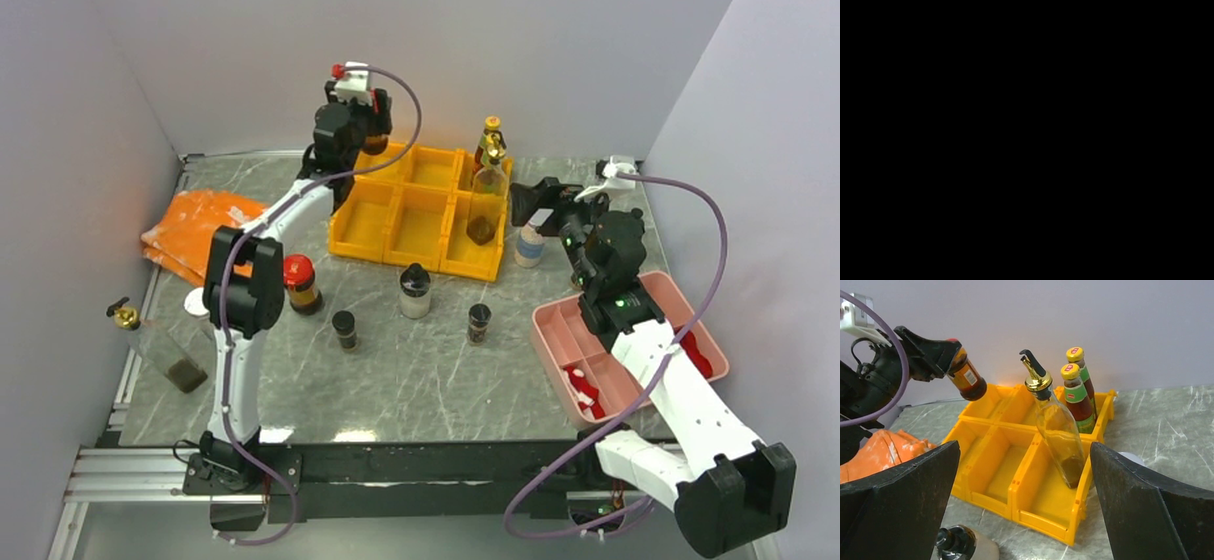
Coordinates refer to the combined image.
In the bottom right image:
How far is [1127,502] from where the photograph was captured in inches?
3.59

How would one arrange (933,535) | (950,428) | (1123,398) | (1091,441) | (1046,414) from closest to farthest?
(933,535), (1046,414), (1091,441), (1123,398), (950,428)

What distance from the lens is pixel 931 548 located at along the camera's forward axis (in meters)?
0.11

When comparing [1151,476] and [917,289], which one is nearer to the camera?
[1151,476]

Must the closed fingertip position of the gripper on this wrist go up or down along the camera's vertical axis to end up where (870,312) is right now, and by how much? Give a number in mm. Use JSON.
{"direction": "up", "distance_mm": 156}

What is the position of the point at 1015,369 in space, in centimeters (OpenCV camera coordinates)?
(-4.5, -13.6, 64.3)

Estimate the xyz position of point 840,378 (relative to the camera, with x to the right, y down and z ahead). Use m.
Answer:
(-0.256, -0.054, 0.304)

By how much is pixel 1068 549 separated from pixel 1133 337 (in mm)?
438

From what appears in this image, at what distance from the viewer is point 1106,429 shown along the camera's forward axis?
20.76 inches

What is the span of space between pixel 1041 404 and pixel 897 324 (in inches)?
20.95

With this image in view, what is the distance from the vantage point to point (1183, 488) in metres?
0.07

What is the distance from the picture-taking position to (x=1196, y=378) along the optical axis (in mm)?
518

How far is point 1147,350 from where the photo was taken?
500 millimetres

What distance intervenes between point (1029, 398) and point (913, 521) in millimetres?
555

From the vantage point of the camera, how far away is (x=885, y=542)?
0.08 meters

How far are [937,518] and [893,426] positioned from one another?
852mm

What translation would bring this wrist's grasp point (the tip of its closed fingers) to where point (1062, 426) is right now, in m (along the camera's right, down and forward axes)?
(0.050, -0.008, 0.186)

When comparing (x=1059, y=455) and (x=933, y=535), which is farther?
(x=1059, y=455)

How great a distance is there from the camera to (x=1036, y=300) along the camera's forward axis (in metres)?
0.48

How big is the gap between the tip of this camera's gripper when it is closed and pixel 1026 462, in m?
0.30

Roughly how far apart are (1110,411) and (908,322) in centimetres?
56.0

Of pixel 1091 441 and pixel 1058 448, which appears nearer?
pixel 1058 448

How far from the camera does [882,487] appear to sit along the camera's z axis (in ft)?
0.25

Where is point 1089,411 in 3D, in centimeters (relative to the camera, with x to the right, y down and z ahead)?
(11.1, -1.4, 44.1)

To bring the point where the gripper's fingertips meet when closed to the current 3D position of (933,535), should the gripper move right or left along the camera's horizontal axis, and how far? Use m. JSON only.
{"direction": "left", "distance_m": 0.043}

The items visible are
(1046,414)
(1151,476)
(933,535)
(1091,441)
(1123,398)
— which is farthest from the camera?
(1123,398)

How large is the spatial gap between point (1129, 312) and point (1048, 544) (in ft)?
1.53
